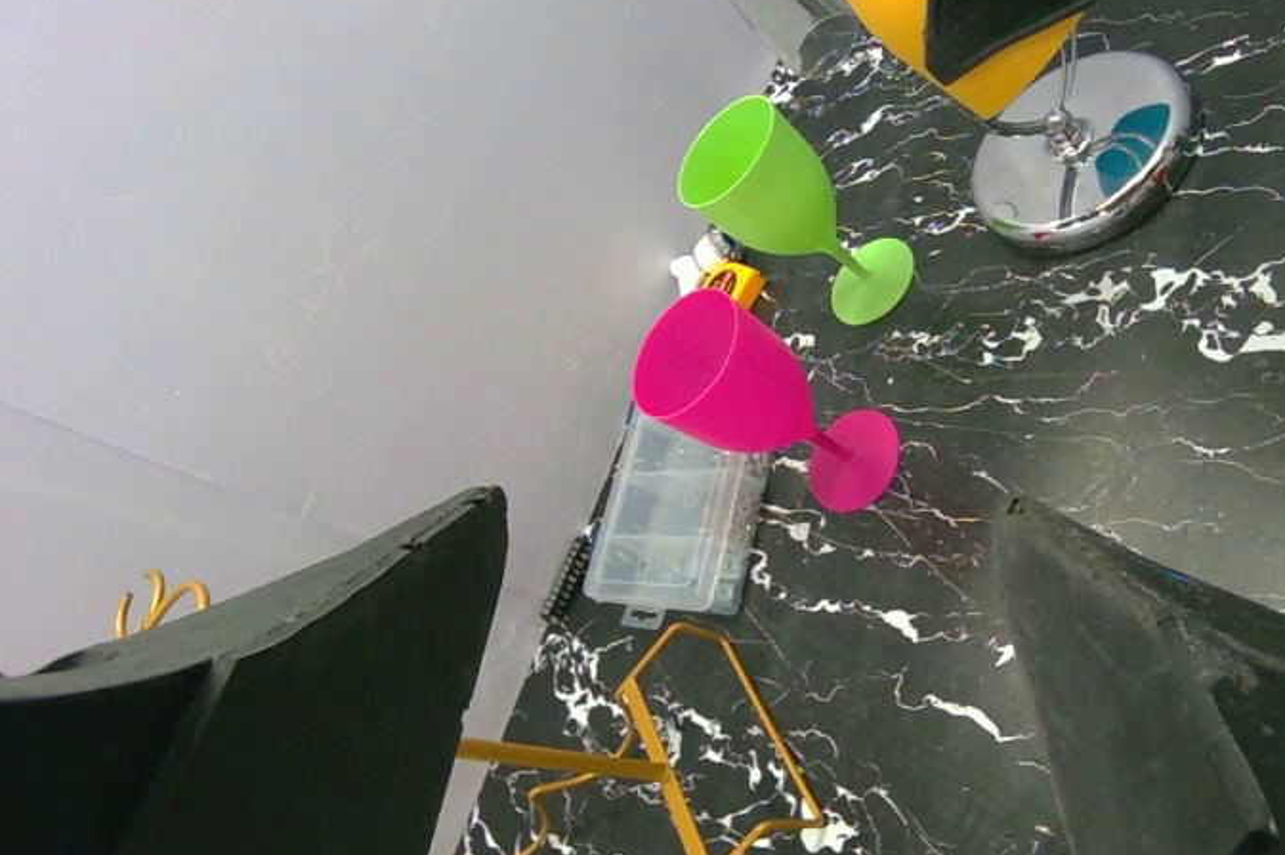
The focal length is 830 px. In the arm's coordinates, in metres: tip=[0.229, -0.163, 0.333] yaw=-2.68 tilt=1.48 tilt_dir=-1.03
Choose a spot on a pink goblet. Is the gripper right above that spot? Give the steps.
Pink goblet: at (722, 380)
Where the gripper would land: (1231, 757)
Offset right in the image ≈ -0.157 m
Offset up in the image ≈ 0.183 m
Image right, in the arm's axes = (cos(yaw), sin(yaw)) = (cos(-2.68), sin(-2.68)) = (-0.895, -0.445)
Image up, in the arm's axes = (-sin(yaw), cos(yaw)) = (0.445, -0.895)
Move = offset right × image right + offset up × image up = -0.157 × (-0.895, -0.445) + 0.183 × (0.445, -0.895) = (0.222, -0.094) m
Target = tip + move = (0.229, -0.163) + (0.222, -0.094) = (0.451, -0.257) m
Length of the move = √(0.222² + (-0.094)²) = 0.241 m
Lined up (within 0.02 m)? 0.241 ≥ 0.02, so no
